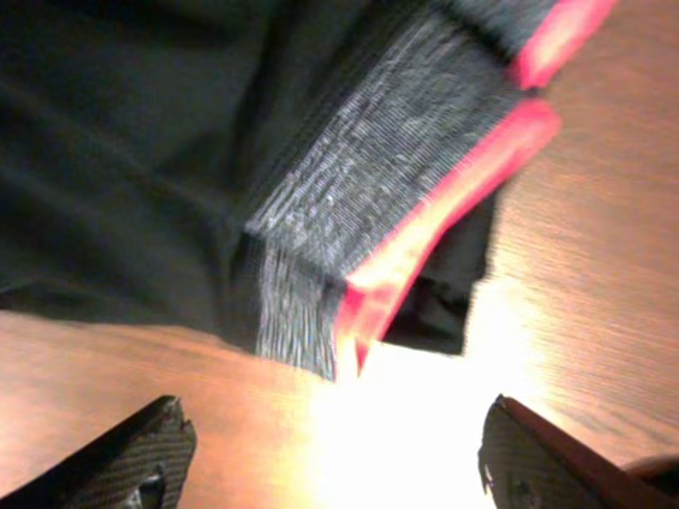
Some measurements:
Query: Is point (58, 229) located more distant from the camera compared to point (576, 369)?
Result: no
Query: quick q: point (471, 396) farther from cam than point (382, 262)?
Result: yes
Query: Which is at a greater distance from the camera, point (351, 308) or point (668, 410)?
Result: point (668, 410)
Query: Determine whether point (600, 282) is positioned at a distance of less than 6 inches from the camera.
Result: no
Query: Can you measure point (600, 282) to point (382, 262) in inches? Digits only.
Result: 5.5
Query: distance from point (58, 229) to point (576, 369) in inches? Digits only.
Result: 10.3
